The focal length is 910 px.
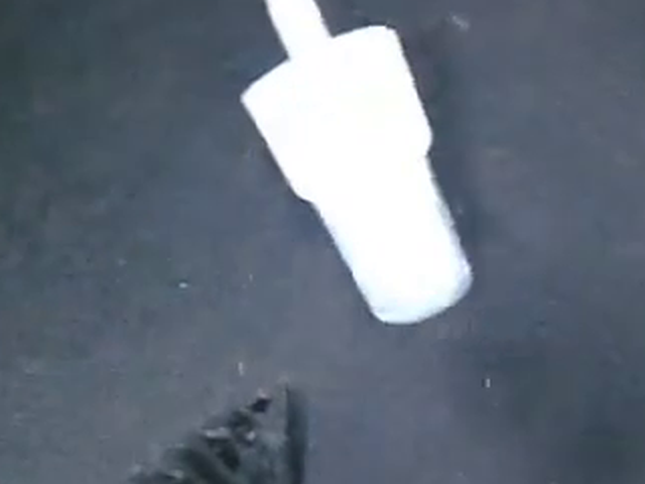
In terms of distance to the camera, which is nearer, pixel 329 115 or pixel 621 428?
pixel 329 115

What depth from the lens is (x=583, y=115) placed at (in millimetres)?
147

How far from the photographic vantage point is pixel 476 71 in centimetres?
14.6

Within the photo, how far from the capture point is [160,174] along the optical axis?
6.13 inches

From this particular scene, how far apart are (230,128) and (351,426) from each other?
0.198ft

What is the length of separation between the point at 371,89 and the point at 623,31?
0.041m

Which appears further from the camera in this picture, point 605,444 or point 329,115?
point 605,444

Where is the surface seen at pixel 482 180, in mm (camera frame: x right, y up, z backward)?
(27, 10, -152)

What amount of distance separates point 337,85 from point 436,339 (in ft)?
0.175

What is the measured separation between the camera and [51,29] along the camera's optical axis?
148 millimetres

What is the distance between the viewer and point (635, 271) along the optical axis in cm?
15.6

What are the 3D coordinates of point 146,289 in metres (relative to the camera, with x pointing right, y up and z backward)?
(-0.031, -0.008, -0.163)

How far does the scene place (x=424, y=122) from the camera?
0.480 feet

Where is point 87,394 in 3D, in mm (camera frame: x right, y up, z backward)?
(-44, -28, -172)

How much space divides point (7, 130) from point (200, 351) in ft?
0.163

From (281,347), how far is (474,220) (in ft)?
0.138

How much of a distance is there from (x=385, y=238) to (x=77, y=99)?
55 mm

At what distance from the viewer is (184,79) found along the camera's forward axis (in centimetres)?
15.0

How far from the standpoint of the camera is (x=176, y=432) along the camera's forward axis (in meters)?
0.174

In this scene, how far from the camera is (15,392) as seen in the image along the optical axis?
6.82 inches
